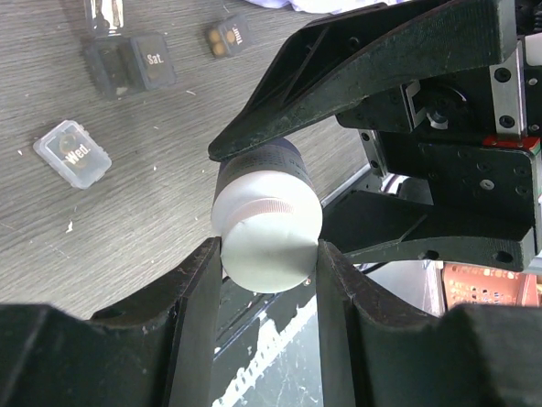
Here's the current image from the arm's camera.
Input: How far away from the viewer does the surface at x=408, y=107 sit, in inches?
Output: Approximately 6.6 inches
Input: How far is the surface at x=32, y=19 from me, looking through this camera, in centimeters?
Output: Approximately 22.8 centimeters
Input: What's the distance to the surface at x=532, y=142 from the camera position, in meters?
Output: Approximately 0.142 meters
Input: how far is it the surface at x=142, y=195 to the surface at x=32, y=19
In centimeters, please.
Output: Approximately 13.6 centimeters
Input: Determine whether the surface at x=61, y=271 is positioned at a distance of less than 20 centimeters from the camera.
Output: Nope
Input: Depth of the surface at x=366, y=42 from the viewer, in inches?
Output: Approximately 6.0 inches
